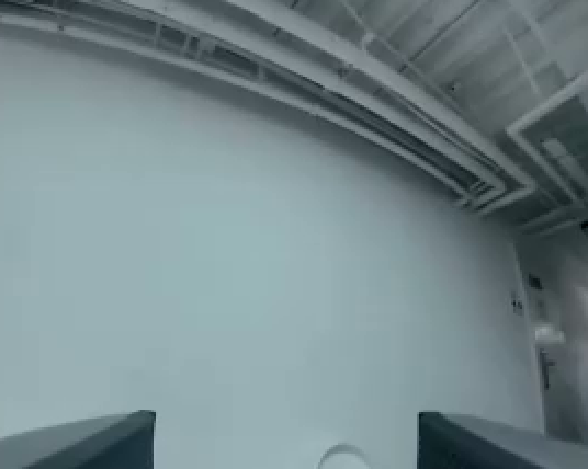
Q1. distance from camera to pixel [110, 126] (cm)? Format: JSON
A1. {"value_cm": 117.0}

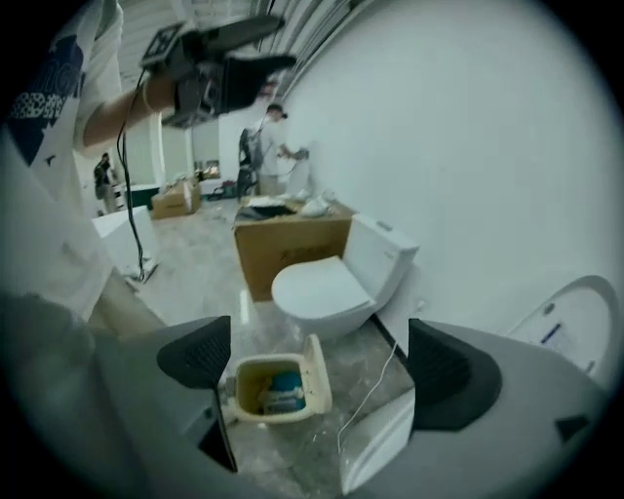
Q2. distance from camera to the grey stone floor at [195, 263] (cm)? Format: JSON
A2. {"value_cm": 118.5}

